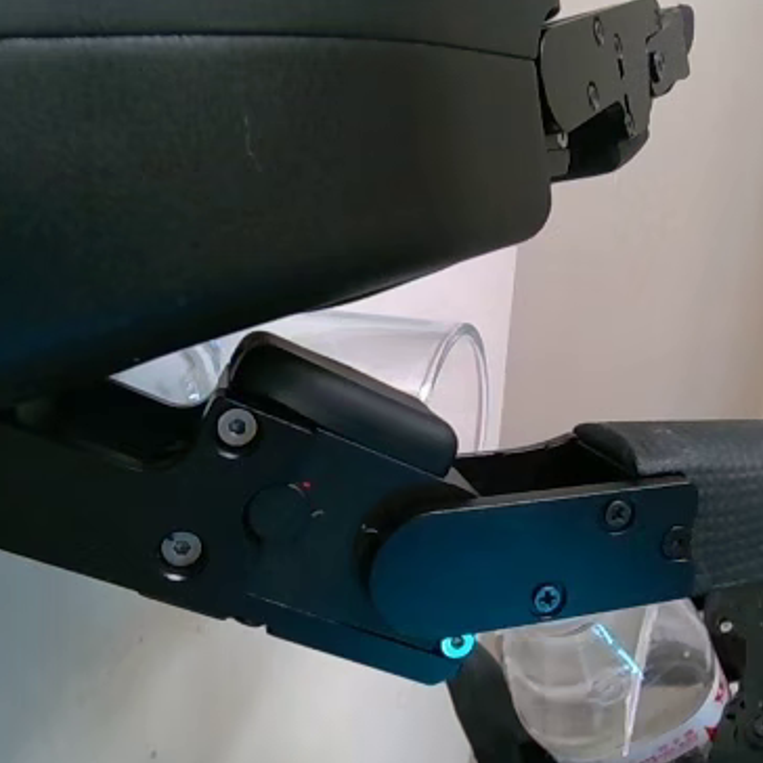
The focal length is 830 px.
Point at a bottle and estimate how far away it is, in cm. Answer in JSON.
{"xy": [619, 690], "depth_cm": 20.4}
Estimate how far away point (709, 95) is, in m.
0.554
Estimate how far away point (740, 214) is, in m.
0.576
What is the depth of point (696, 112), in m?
0.559
